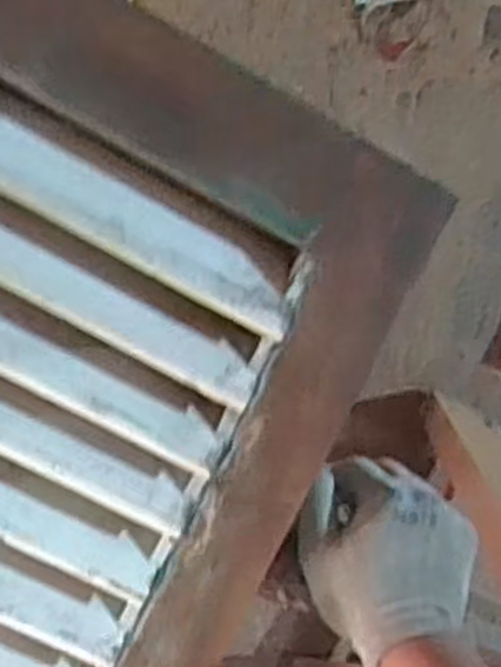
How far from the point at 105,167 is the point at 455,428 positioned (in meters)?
0.700

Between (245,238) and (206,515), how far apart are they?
156mm

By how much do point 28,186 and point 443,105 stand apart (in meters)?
0.942

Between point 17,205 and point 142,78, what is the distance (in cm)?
9.1

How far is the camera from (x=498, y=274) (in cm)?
128.9

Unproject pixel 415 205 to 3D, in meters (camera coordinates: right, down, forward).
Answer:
(0.087, -0.065, 0.486)

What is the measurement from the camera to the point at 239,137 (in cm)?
47.2

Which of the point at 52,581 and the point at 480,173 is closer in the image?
the point at 52,581

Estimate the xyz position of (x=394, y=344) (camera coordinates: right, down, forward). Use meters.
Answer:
(0.203, 0.021, 1.253)

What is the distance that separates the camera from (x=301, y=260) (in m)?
0.480

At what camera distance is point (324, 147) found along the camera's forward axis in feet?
1.550

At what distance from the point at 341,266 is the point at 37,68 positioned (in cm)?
18.6

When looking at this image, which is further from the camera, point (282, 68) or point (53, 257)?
point (282, 68)

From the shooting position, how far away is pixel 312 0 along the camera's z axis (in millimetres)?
1255

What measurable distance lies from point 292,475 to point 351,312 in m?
0.095

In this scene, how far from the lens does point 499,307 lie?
4.202 ft

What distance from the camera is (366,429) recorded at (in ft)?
4.197

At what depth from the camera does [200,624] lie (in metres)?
0.464

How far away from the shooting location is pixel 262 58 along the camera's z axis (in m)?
1.224

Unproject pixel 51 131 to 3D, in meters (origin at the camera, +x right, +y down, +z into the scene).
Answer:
(-0.106, -0.103, 0.472)

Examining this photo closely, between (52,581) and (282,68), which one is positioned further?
(282,68)
